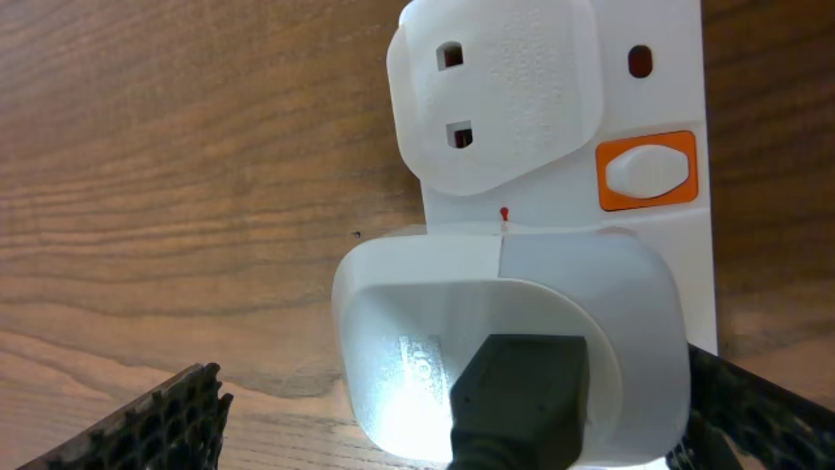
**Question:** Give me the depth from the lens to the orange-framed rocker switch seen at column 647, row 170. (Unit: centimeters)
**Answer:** 9.1 cm

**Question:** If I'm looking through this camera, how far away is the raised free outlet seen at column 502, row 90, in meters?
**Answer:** 0.094 m

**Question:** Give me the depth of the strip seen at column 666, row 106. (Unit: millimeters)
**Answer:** 89 mm

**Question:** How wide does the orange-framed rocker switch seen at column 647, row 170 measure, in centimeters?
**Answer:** 2.1 cm

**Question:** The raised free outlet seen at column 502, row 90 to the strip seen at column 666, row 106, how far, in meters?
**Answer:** 0.034 m

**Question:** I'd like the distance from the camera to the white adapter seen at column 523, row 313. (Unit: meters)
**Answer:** 0.071 m

